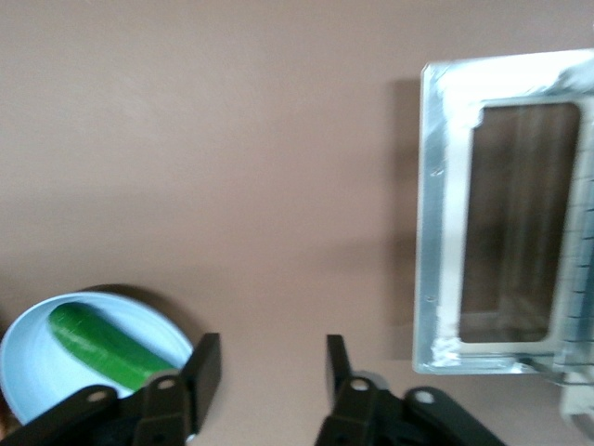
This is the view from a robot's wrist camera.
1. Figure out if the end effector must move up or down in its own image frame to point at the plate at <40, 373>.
down
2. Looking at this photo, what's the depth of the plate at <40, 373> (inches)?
15.5 in
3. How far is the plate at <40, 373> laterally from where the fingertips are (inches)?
11.1 in to the left
